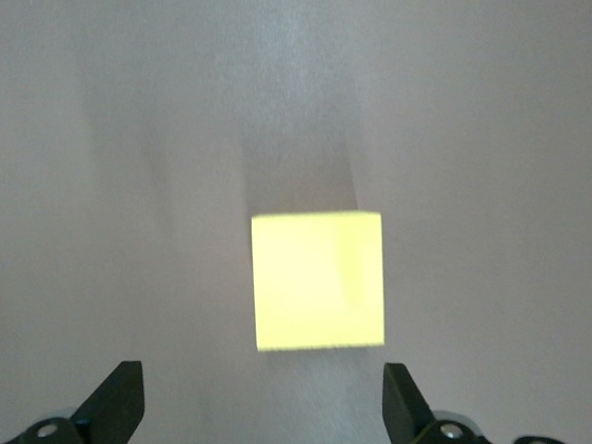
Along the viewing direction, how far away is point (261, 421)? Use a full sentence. From where the picture was taken, point (261, 421) is about 0.256 m away.
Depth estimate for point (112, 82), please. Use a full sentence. The camera sees point (112, 82) at a depth of 0.241 m.
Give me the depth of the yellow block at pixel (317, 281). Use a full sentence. Along the camera's viewing axis, the yellow block at pixel (317, 281) is 0.195 m out.
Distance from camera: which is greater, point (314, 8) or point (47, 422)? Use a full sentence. For point (314, 8) versus point (47, 422), the deeper object is point (314, 8).
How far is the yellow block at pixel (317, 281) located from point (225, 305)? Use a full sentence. Measured point to point, the yellow block at pixel (317, 281) and point (225, 305) are 0.081 m apart.
